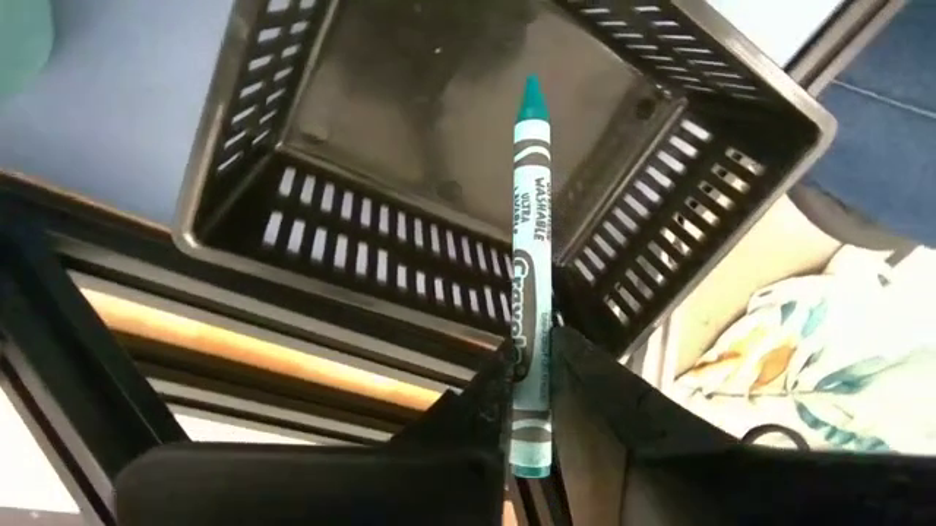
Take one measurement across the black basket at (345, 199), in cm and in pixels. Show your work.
True size ≈ 17.0 cm
Edges: (187, 173), (802, 173)
Apparent size = 802 − 187 = 615 px
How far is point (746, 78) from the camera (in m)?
0.130
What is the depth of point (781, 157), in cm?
14.4
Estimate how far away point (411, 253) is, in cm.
17.1
